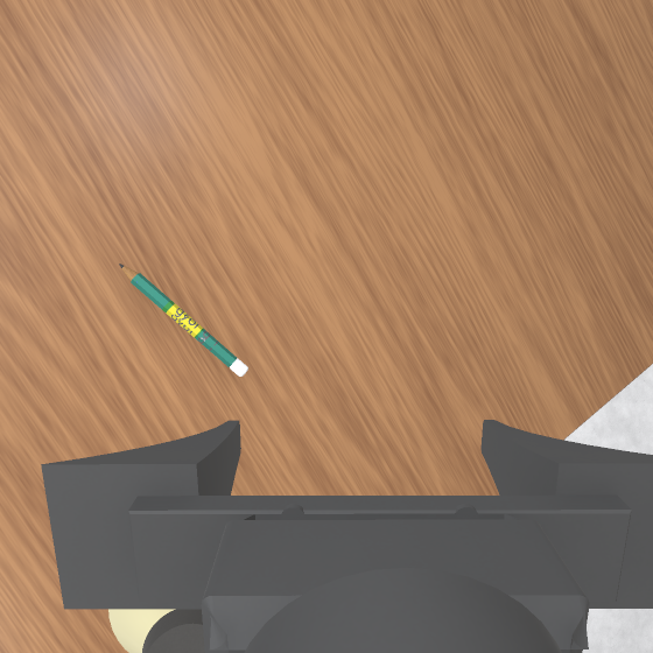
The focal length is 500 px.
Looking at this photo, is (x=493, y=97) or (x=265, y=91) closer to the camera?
(x=265, y=91)

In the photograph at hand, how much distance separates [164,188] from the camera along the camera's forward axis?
37.2 centimetres

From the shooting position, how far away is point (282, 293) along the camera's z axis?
39.4cm

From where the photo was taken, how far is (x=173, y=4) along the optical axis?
0.38 metres

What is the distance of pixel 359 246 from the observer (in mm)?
416

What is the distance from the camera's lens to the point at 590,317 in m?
0.48

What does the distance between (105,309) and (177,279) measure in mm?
54

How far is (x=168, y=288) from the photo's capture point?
1.207 feet

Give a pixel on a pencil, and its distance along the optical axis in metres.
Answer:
(185, 321), 0.361 metres

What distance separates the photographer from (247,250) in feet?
1.27

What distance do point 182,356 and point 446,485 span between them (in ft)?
0.80

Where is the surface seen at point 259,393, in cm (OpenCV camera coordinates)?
(-5.1, 5.1, 38.3)

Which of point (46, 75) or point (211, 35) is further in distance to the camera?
point (211, 35)

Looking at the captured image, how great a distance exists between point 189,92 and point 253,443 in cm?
27.1

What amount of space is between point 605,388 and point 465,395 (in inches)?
6.12

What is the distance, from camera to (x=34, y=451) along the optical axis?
335 millimetres

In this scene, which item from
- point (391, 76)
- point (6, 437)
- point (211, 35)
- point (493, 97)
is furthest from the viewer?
point (493, 97)

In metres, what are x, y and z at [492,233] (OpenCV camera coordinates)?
(0.151, -0.084, 0.457)
